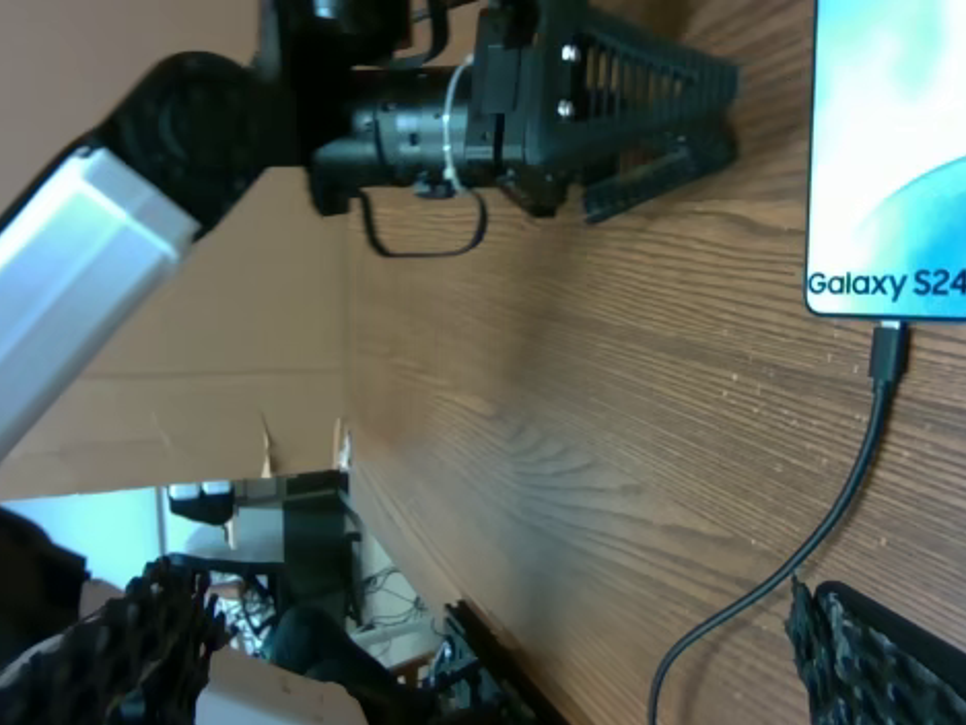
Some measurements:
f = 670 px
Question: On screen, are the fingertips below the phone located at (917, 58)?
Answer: Yes.

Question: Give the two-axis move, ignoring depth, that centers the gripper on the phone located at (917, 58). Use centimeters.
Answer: Right by 14.2 cm, up by 7.3 cm.

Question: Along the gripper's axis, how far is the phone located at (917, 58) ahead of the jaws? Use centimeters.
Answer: About 18.9 cm.

